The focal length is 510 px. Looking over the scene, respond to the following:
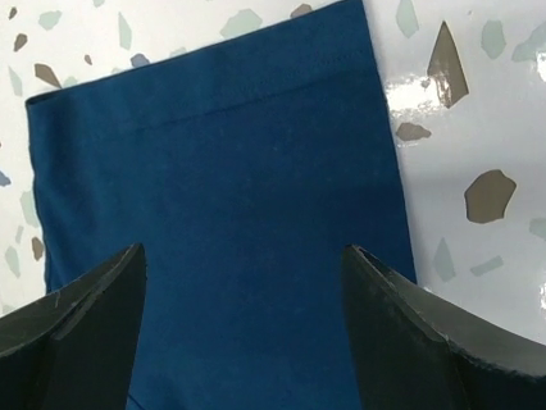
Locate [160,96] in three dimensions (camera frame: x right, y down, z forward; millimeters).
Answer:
(-47, -45, 208)

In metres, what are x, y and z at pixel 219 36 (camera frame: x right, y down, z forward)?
(-0.021, -0.066, 0.195)

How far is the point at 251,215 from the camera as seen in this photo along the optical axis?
8.06 inches

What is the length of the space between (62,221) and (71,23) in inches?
3.67

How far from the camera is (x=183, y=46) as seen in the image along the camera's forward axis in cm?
20.1

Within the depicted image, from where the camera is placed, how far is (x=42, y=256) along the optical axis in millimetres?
254

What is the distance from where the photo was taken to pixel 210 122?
20.3 centimetres

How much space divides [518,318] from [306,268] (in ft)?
0.249

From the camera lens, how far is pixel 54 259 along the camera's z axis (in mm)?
248

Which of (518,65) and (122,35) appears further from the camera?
(122,35)

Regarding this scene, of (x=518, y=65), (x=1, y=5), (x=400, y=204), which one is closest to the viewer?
(x=518, y=65)

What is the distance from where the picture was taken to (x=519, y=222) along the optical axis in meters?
0.170

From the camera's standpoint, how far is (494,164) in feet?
0.556

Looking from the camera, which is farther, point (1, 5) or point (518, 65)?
point (1, 5)

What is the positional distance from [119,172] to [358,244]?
0.362 ft

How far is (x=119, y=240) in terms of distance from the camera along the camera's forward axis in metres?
0.232

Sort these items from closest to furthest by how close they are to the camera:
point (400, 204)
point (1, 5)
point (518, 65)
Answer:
point (518, 65) → point (400, 204) → point (1, 5)

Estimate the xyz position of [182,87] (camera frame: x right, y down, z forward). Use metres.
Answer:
(-0.037, -0.048, 0.204)

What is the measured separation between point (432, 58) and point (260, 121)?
6.5cm

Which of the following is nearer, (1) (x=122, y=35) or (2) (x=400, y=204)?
(2) (x=400, y=204)

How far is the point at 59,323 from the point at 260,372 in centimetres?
14.6

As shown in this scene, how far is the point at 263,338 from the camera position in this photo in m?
0.214

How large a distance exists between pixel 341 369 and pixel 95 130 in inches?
5.84
